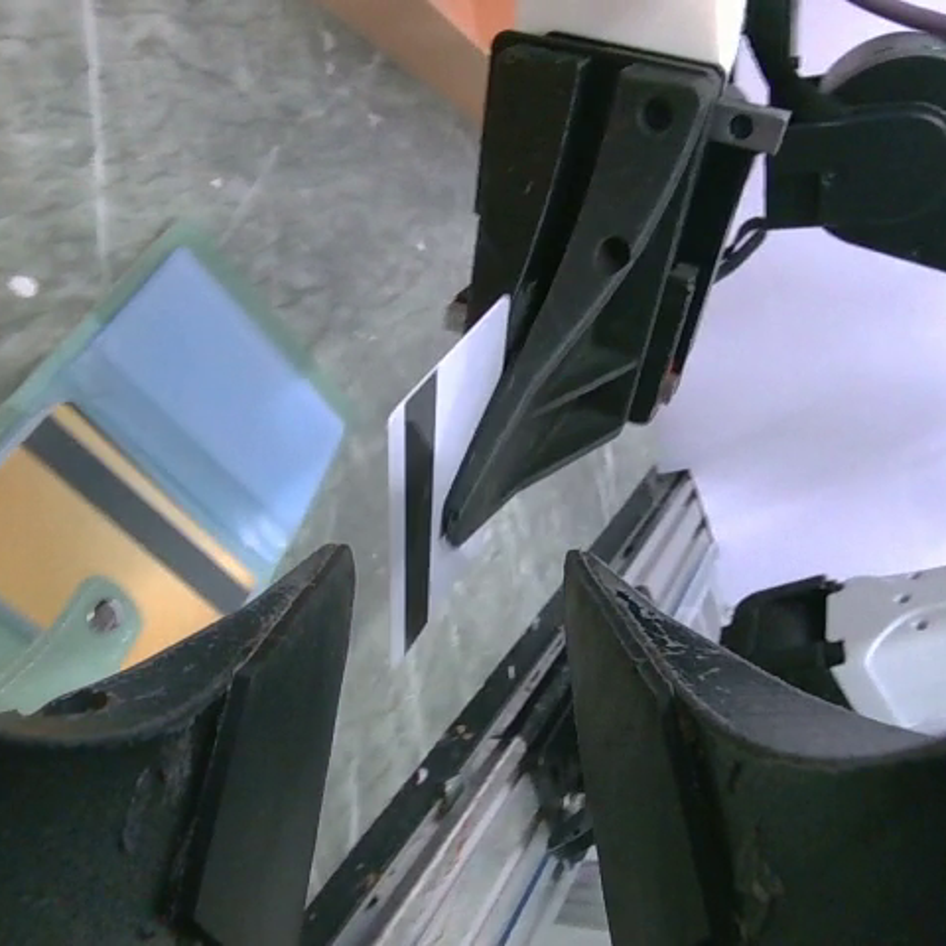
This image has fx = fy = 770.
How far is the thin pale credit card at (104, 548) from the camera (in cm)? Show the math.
Actual size ≈ 5.4 cm
Edges: (32, 627), (160, 490)
Size in the image = √((160 − 32)² + (627 − 490)²) = 187 px
Depth = focal length × actual size ÷ size in the image = 770 × 5.4 ÷ 187 = 22.2 cm
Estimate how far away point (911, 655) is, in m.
0.345
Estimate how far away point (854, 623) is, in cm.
36.8
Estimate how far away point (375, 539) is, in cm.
33.3
